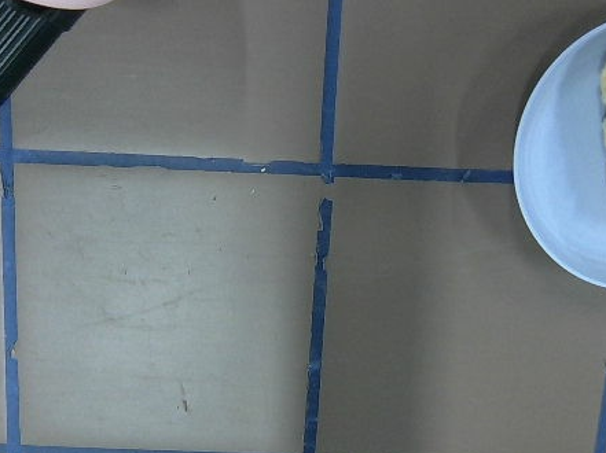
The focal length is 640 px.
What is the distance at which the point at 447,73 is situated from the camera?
481 mm

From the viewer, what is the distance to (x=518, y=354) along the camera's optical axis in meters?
0.524

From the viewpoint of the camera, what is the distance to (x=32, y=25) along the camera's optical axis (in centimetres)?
44.4

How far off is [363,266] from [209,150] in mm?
149

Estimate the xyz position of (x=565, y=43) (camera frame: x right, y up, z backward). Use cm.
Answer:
(19.0, 13.3, -48.2)

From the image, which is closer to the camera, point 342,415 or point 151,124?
point 151,124

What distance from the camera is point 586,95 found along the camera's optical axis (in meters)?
0.486

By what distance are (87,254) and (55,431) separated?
15.4cm

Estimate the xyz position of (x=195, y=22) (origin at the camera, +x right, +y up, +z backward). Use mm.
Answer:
(-77, 146, -463)

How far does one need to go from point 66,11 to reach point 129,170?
118 mm

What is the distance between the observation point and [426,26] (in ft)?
1.554

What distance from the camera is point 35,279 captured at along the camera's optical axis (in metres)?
0.491

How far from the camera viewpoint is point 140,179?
0.482 meters

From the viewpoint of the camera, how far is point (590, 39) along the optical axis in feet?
1.547

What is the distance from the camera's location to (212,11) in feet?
1.516

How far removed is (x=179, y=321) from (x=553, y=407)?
31.3 cm

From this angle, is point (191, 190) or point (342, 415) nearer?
point (191, 190)

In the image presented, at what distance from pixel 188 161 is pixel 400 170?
160mm

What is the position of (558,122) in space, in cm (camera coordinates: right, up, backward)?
(18.9, 7.7, -48.9)

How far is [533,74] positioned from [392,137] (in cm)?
11.2

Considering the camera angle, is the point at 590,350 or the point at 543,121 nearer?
the point at 543,121
